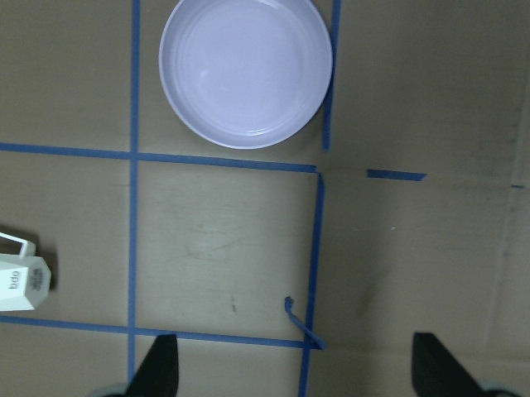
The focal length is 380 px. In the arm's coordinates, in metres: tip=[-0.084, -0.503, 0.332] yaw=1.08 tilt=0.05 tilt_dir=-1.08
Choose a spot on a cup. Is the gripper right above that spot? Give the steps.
Cup: pixel (25, 272)
Going straight down, the gripper lands at: (284, 205)
Gap right in the image ≈ -0.313 m
Gap up in the image ≈ -0.070 m
Image right, in the arm's axes = (cos(yaw), sin(yaw)) = (cos(1.08), sin(1.08)) = (0.471, 0.882)
Image up, in the arm's axes = (-sin(yaw), cos(yaw)) = (-0.882, 0.471)
Move = gap right × image right + gap up × image up = -0.313 × (0.471, 0.882) + (-0.070) × (-0.882, 0.471) = (-0.086, -0.309) m
New position = tip + move = (-0.084, -0.503) + (-0.086, -0.309) = (-0.170, -0.812) m
Length of the move = √((-0.086)² + (-0.309)²) = 0.321 m
Lined up (within 0.02 m)? 0.321 ≥ 0.02, so no
